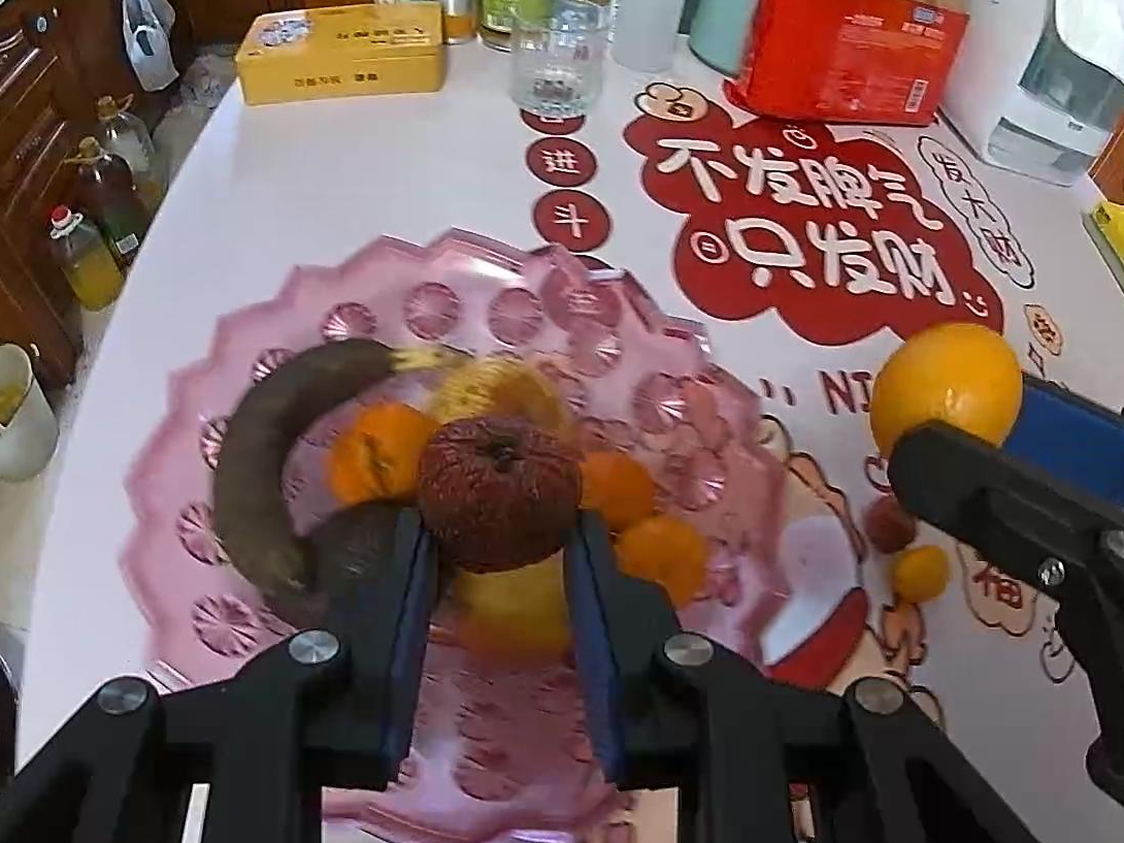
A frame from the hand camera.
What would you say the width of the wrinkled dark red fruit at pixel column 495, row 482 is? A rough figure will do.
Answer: 3 cm
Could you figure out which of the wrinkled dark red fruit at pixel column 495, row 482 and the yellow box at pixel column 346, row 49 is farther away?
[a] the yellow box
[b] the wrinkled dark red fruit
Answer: [a] the yellow box
